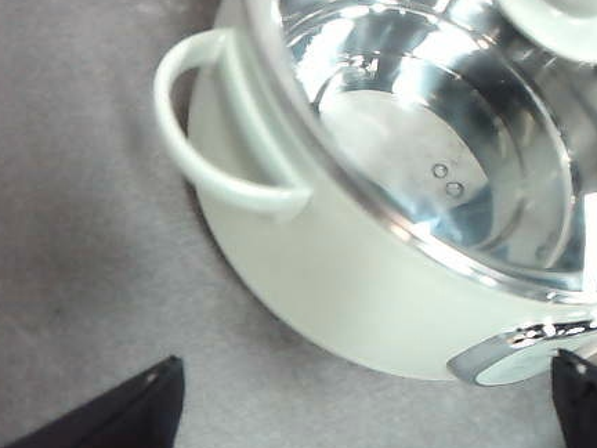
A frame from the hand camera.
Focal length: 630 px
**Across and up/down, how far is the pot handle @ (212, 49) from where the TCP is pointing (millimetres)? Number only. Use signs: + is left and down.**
58, -59

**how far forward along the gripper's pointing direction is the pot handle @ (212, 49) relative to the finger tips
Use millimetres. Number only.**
132

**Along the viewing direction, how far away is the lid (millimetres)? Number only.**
386

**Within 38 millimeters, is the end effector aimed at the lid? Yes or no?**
no

